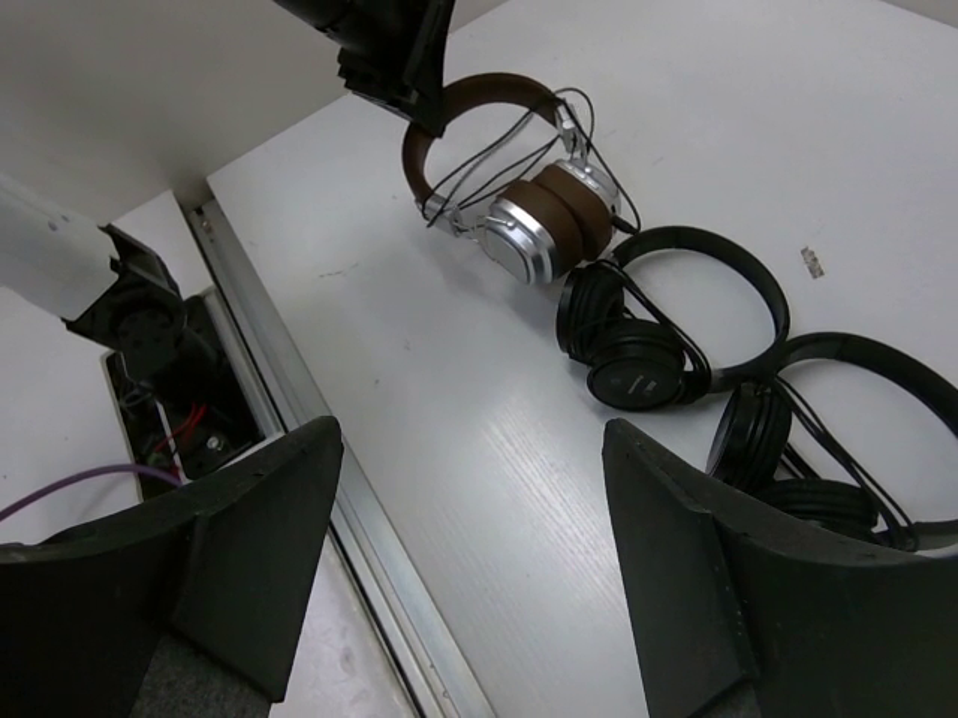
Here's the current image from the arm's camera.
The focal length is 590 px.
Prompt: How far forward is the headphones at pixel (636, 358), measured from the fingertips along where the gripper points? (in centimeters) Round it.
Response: roughly 17 cm

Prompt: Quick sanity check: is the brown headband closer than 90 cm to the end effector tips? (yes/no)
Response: yes

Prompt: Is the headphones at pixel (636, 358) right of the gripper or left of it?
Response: right

